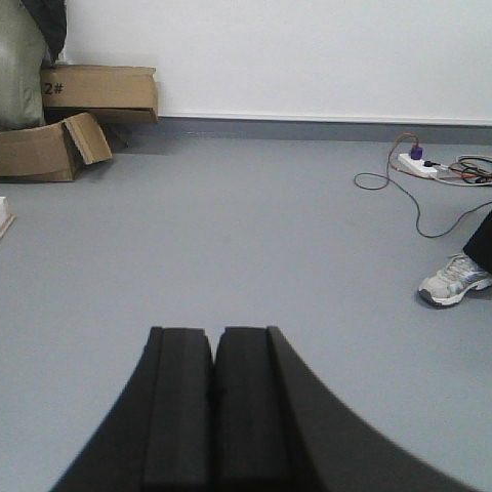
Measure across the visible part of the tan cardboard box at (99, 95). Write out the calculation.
Real size: about 25.6 cm
Opposite edges: (99, 66), (99, 121)
Size in pixels = 121 - 66 = 55 px
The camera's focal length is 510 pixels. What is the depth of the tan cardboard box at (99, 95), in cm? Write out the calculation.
Distance = focal length * real size / size in pixels = 510 * 25.6 / 55 = 237.4 cm
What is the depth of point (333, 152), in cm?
253.6
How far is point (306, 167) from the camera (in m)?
2.383
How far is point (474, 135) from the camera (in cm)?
261.1
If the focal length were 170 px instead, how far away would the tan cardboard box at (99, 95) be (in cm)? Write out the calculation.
Distance = focal length * real size / size in pixels = 170 * 25.6 / 55 = 79.1 cm
